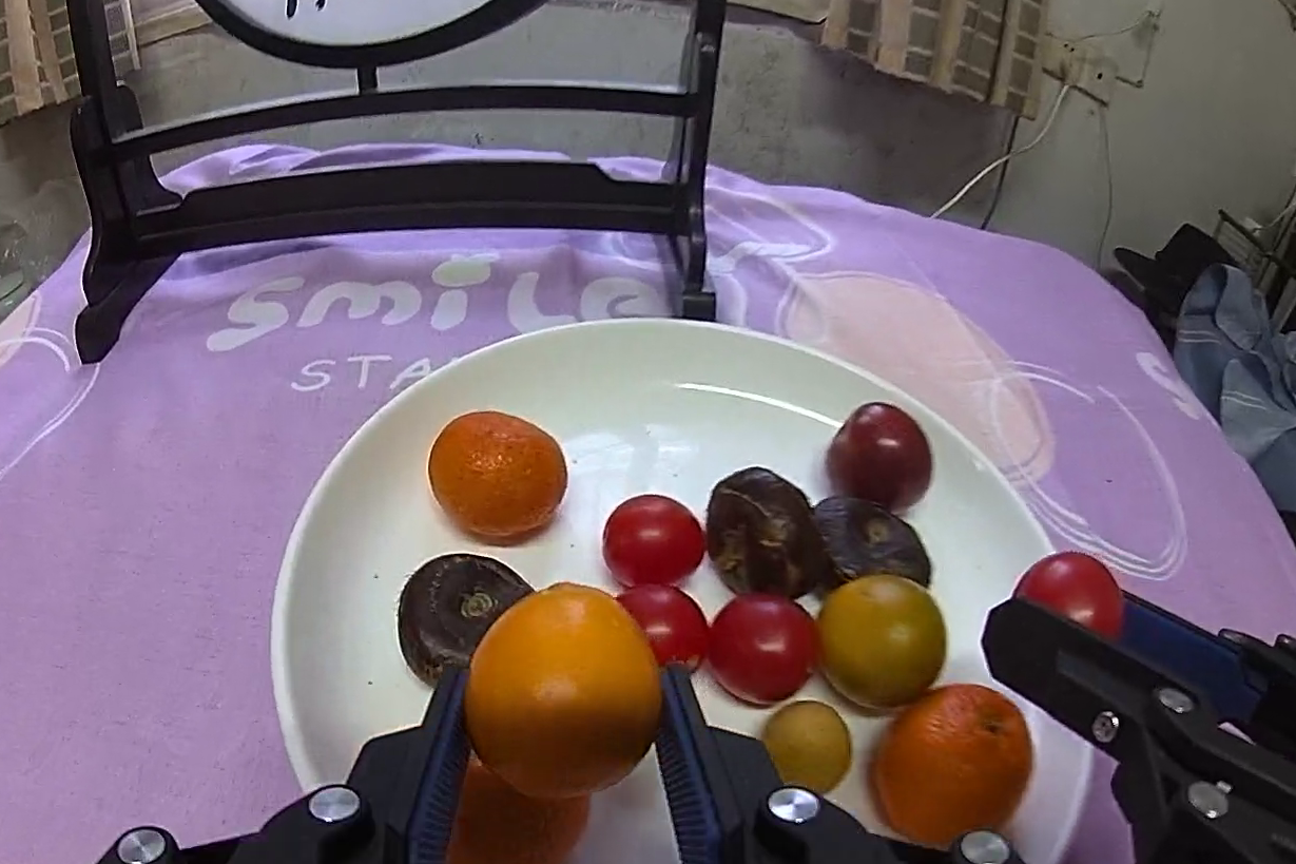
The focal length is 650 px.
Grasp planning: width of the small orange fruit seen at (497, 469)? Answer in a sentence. A grasp on the small orange fruit seen at (497, 469) requires a jaw opening of about 1.7 in.
